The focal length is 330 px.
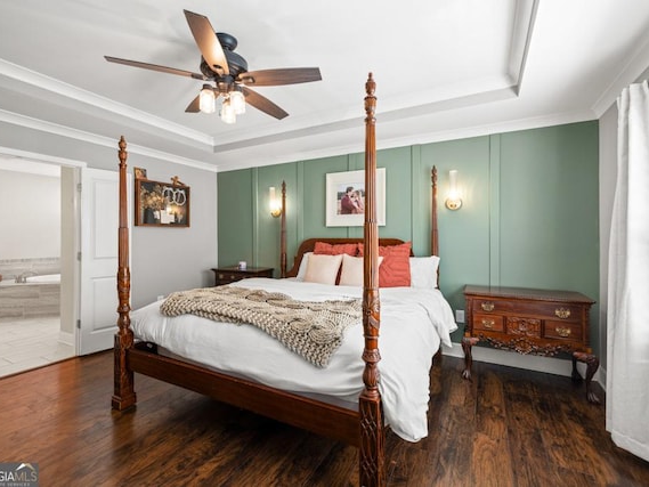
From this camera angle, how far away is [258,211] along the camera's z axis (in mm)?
4825

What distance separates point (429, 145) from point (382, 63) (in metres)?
1.35

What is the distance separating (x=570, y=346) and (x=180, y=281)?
14.8ft

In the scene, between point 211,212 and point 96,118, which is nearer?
point 96,118

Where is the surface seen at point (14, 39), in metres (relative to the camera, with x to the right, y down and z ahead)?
(-2.02, -1.33, 2.19)

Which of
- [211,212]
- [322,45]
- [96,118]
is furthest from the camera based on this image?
[211,212]

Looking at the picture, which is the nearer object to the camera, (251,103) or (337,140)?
(251,103)

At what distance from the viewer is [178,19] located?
1992 mm

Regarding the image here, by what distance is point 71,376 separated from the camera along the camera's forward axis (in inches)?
118

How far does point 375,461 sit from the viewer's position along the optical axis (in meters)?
1.47

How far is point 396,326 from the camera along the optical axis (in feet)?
6.12

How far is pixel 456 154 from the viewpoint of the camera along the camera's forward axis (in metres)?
3.45

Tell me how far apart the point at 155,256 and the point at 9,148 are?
1795 millimetres

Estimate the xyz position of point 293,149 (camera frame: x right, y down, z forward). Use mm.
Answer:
(-391, -1205, 4255)

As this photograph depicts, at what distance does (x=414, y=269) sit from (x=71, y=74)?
338cm

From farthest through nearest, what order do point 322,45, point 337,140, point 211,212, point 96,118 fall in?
1. point 211,212
2. point 337,140
3. point 96,118
4. point 322,45

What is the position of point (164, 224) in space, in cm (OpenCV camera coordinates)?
(-213, -26, 445)

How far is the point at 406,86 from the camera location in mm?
2824

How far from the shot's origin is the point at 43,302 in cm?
534

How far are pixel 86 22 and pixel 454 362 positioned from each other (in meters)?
3.94

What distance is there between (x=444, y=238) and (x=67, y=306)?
14.2ft

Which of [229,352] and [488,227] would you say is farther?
[488,227]

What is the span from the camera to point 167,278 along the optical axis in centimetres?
454
